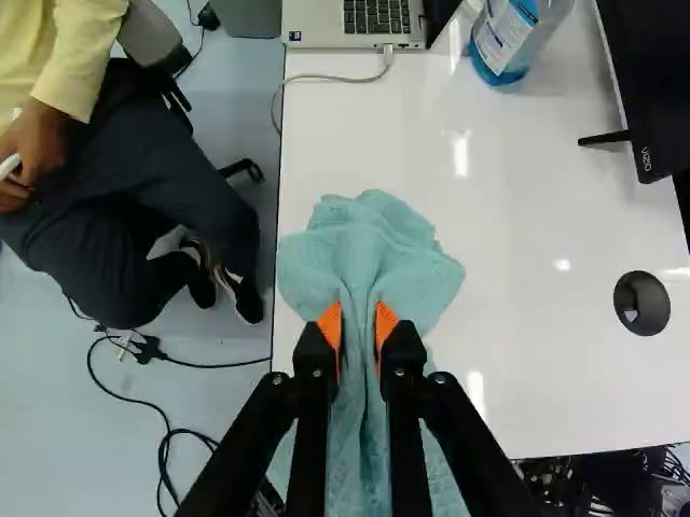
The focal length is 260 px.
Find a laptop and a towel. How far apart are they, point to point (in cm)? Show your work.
Laptop: pixel (315, 24), depth ≈ 38.8 cm
Towel: pixel (368, 250), depth ≈ 18.1 cm
Gap in the image plane ≈ 37.0 cm
Depth gap = 38.8 − 18.1 = 20.7 cm
Total distance = √(gap in the image plane² + depth gap²) = √(37.0² + 20.7²) = 42.4 cm
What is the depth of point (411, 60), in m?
0.399
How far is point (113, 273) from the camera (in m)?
0.547
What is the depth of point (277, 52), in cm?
126.5
